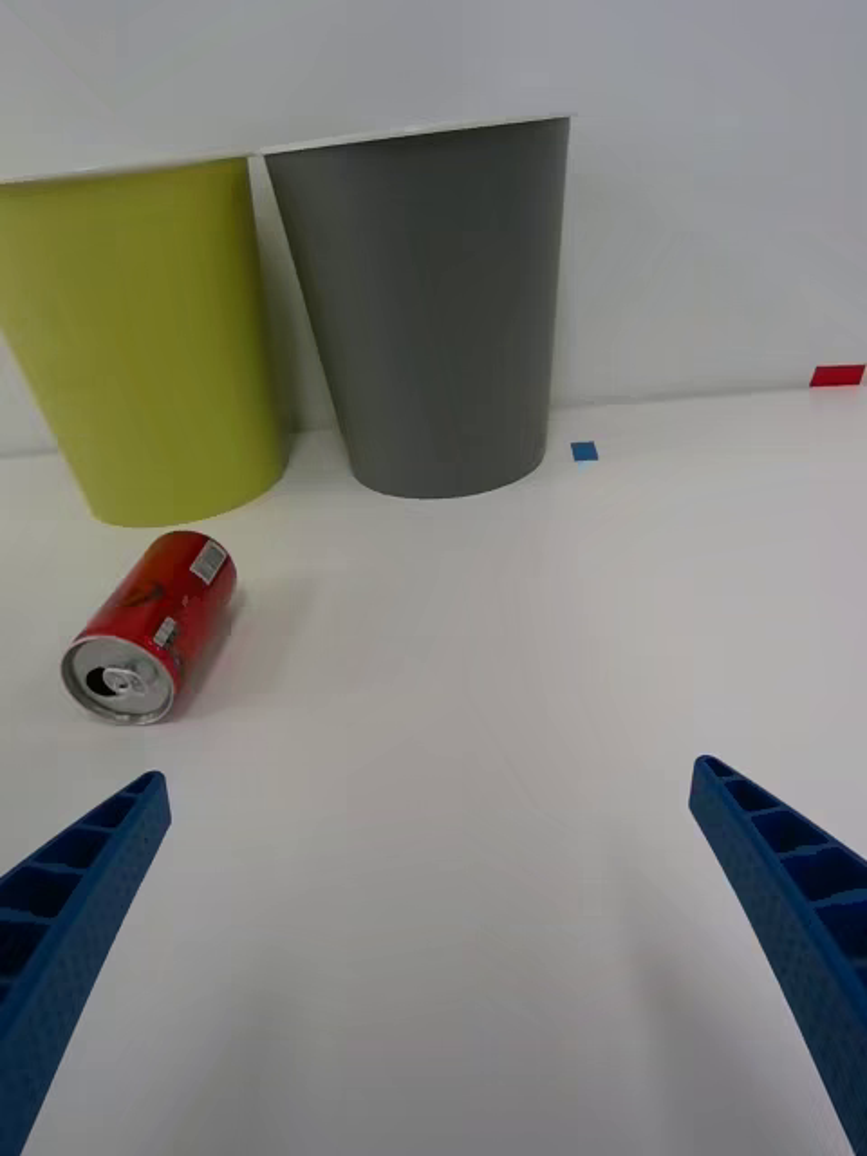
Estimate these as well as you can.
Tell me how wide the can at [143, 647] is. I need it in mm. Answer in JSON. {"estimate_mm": 50}
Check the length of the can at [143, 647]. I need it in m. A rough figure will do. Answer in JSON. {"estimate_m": 0.11}
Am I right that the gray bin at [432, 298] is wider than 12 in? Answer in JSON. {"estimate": false}
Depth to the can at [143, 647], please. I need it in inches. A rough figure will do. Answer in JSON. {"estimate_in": 12}
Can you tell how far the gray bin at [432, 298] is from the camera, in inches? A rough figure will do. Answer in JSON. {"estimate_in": 17}
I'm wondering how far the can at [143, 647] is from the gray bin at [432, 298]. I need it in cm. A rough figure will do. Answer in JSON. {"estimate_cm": 27}
